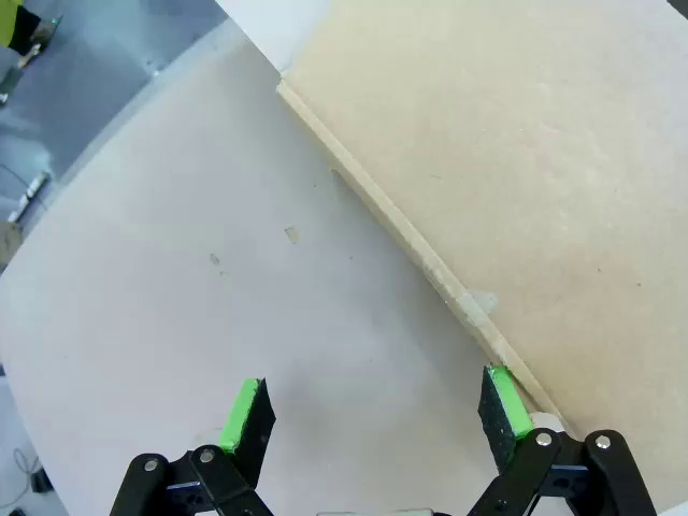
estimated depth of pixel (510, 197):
11.5 centimeters.
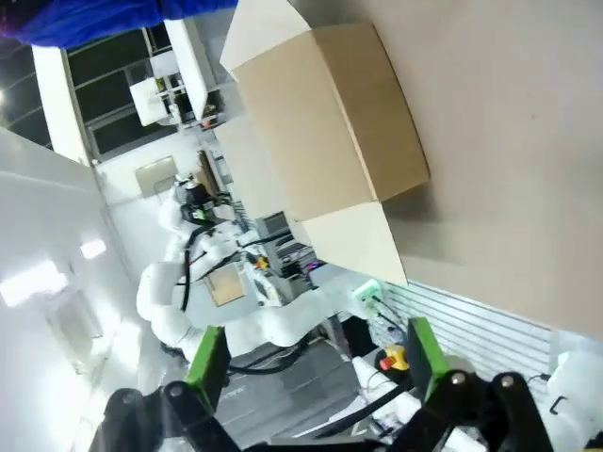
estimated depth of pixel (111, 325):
353.0 centimeters.
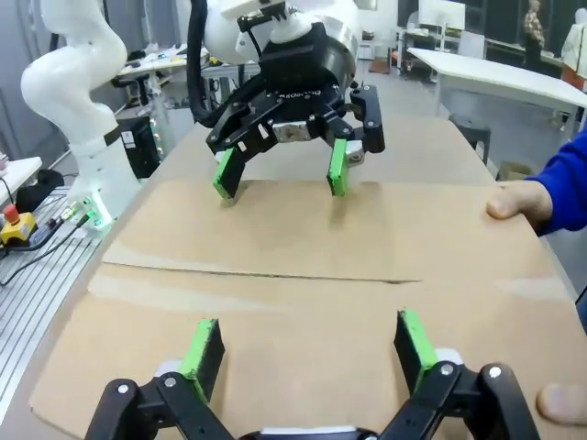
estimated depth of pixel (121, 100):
366.3 centimeters.
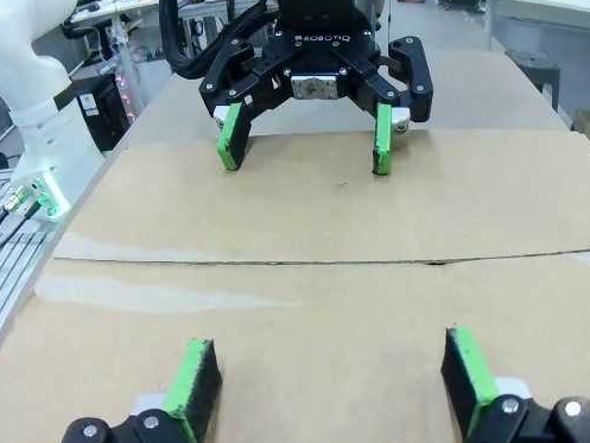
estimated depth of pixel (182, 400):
10.4 centimeters.
